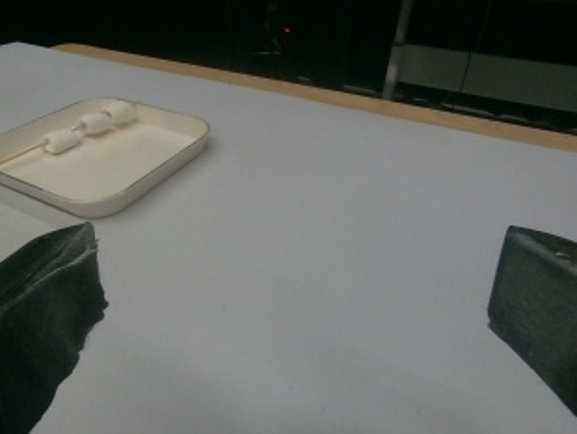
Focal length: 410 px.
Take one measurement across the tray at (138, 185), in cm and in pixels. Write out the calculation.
Real span ≈ 15.7 cm
Edges: (18, 190), (193, 117)
Span in the image = √((193 − 18)² + (190 − 117)²) = 190 px
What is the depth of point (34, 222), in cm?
27.1
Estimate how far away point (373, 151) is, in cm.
35.5
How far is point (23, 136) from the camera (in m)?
0.349
